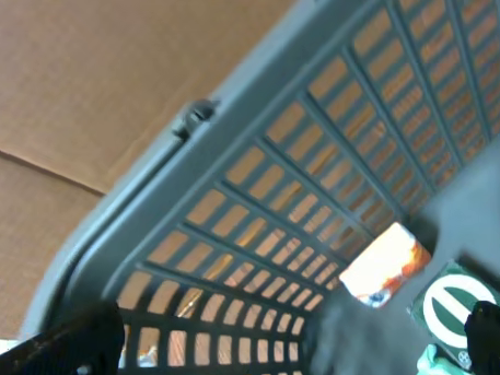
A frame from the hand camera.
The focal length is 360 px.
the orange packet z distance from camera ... 0.306 m.
